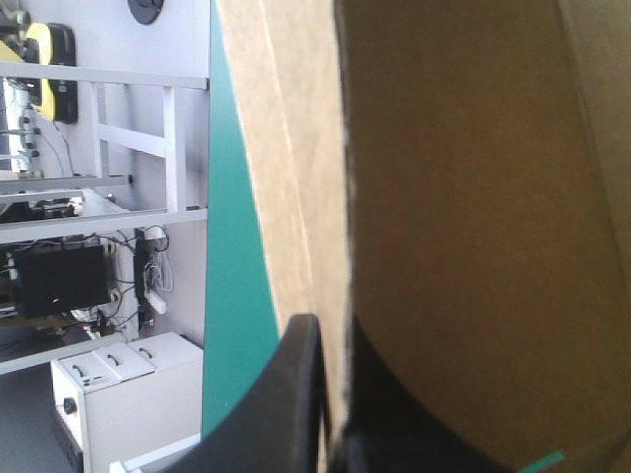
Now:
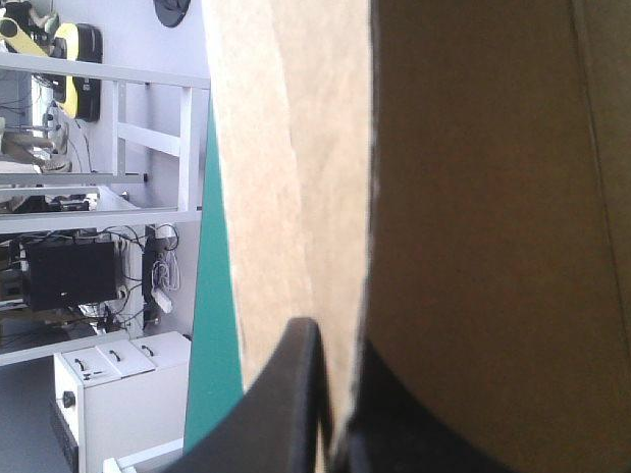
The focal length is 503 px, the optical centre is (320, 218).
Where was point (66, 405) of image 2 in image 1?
[67, 411]
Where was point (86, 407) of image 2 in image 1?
[87, 412]
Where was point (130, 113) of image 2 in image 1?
[111, 114]
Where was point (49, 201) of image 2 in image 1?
[32, 206]
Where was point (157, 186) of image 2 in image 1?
[143, 187]
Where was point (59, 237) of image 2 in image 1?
[47, 243]
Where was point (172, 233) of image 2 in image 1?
[162, 234]
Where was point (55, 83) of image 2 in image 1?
[30, 85]
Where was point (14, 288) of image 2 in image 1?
[3, 296]
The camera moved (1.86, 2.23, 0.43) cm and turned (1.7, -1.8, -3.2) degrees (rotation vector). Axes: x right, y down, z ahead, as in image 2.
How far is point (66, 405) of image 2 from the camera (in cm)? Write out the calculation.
Match in image 1: (67, 411)
Lens distortion: small
Corrected for the turn = (67, 411) rotated by (-1.7, 1.8, 3.2) degrees = (73, 411)
Shift in x = 73 - 66 = 7 px, too small to triangulate
Depth by eye ≈ 152.6 cm
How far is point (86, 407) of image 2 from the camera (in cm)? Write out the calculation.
Match in image 1: (87, 412)
Lens distortion: small
Corrected for the turn = (87, 412) rotated by (-1.7, 1.8, 3.2) degrees = (93, 414)
Shift in x = 93 - 86 = 7 px, too small to triangulate
Depth by eye ≈ 143.7 cm
